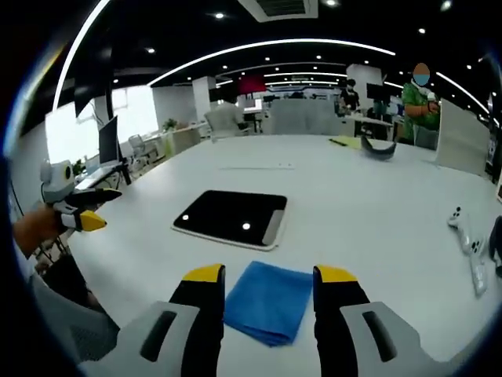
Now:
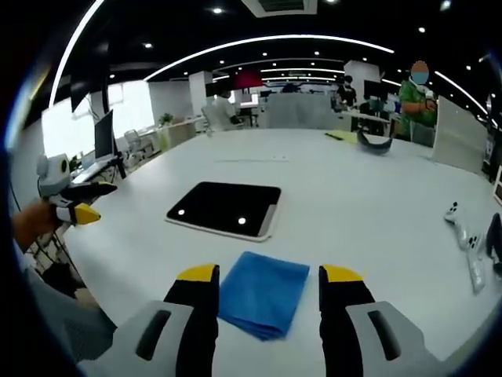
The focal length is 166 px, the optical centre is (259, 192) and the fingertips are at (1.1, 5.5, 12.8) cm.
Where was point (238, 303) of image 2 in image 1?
[247, 312]
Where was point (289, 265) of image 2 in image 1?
[298, 274]
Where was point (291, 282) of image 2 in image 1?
[298, 291]
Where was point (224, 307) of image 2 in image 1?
[233, 314]
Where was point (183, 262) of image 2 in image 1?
[189, 266]
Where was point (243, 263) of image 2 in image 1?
[251, 273]
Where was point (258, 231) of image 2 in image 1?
[262, 237]
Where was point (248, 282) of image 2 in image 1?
[256, 292]
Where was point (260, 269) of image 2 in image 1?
[268, 278]
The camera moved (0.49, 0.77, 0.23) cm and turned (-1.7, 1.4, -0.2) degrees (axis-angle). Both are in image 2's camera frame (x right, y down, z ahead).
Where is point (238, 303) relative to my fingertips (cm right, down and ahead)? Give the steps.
Same point in image 1: (247, 312)
Lens distortion: too large to triangulate
Depth by eye ≈ 15.5 cm
Right of the camera ≈ -2.3 cm
Down from the camera ≈ 12.5 cm
Offset = (right, down, depth) - fingertips = (-2.3, 12.5, 15.5) - (1.1, 5.5, 12.8) = (-3.4, 7.0, 2.7) cm
Between the fingers? no
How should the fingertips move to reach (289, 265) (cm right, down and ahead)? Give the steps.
Same point in image 1: (298, 274)
Lens distortion: too large to triangulate
Depth by eye ≈ 19.8 cm
Right of the camera ≈ 4.0 cm
Down from the camera ≈ 9.4 cm
Offset = (right, down, depth) - fingertips = (4.0, 9.4, 19.8) - (1.1, 5.5, 12.8) = (2.9, 3.9, 7.0) cm
Between the fingers? no
